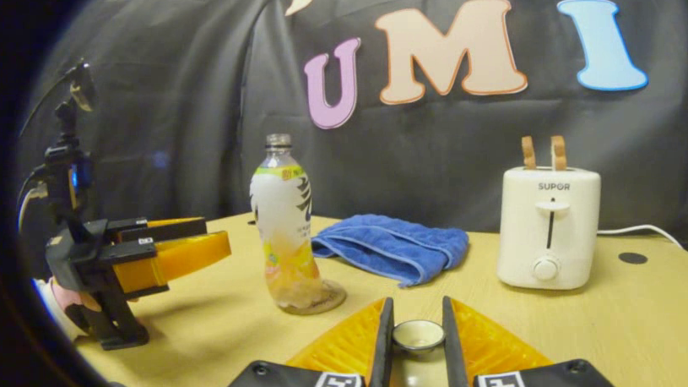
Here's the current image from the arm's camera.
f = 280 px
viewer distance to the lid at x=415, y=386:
8.8 cm.
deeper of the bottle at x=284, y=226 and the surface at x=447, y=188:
The surface at x=447, y=188.
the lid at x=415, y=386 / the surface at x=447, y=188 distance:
62.0 cm.
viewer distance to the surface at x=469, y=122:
57.8 cm.
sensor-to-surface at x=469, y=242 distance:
52.3 cm.
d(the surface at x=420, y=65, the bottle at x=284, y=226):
58.9 cm.
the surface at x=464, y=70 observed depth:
55.1 cm.
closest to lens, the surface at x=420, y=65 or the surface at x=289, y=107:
The surface at x=420, y=65.
